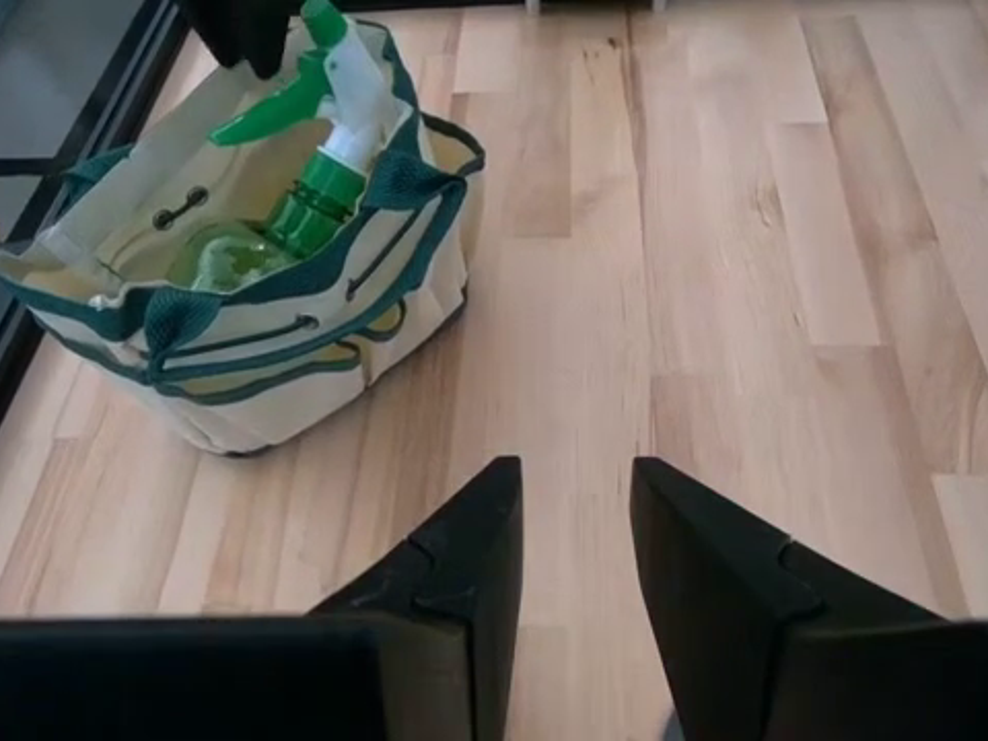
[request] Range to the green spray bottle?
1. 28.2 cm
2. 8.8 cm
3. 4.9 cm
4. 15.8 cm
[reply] 1
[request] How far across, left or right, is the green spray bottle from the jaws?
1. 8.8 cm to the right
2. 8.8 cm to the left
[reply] 2
